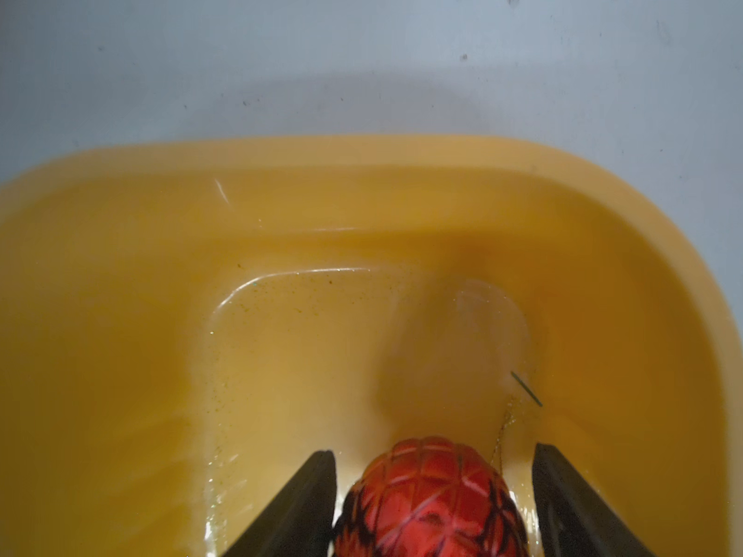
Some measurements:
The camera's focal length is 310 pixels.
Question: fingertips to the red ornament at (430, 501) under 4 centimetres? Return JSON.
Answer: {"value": true}

